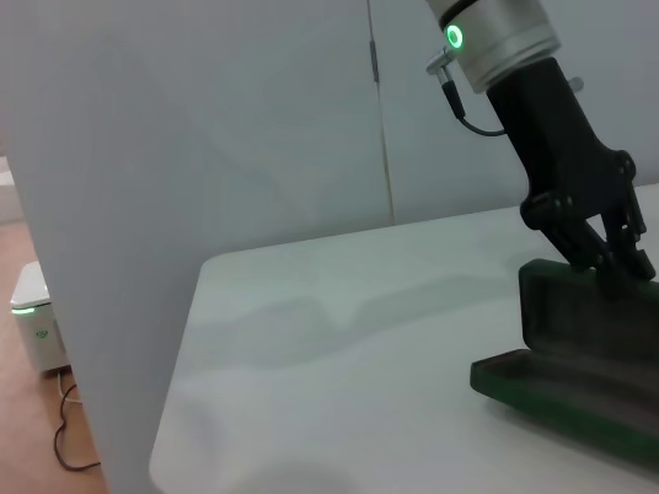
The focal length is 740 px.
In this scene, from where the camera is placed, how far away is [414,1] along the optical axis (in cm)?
71.2

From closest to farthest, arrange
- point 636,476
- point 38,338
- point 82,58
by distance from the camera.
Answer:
point 636,476, point 82,58, point 38,338

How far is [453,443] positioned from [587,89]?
467 millimetres

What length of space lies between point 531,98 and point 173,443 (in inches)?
12.08

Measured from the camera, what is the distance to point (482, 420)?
1.536 feet

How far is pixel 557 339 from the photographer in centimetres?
48.8

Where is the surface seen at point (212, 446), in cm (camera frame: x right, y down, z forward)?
(-7.4, 12.6, 47.8)

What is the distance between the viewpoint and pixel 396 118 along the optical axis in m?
0.759

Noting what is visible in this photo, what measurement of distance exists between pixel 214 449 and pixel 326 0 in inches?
17.07

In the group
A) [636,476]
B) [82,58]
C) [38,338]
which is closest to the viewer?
[636,476]

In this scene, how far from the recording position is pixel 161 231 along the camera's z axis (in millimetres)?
783

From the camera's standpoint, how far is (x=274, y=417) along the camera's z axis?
499mm

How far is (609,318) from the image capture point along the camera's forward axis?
45.9cm

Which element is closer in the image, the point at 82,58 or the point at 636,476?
the point at 636,476

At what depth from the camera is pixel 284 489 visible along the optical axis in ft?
1.419

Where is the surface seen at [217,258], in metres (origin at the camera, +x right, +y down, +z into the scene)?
(-0.114, 0.012, 0.763)

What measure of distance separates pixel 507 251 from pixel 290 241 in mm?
232

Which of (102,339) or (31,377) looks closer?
(102,339)

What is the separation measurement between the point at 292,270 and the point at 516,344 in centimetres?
24.4

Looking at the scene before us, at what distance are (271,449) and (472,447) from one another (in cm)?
12.4

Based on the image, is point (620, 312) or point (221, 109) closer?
point (620, 312)

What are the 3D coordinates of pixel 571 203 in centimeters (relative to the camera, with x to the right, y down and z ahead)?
(13.5, -2.4, 41.4)

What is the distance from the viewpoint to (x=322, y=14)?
71.0cm
